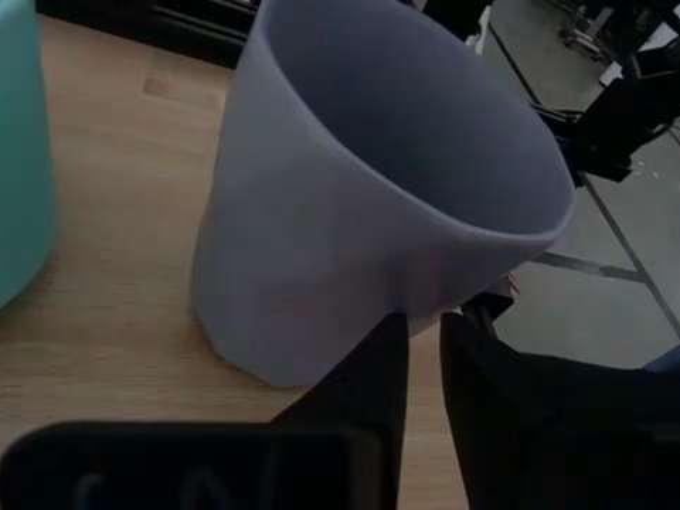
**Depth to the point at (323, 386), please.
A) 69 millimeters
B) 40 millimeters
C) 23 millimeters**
A

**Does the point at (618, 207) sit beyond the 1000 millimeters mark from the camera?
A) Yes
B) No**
A

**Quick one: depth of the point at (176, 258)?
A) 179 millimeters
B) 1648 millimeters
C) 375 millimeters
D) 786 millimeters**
A

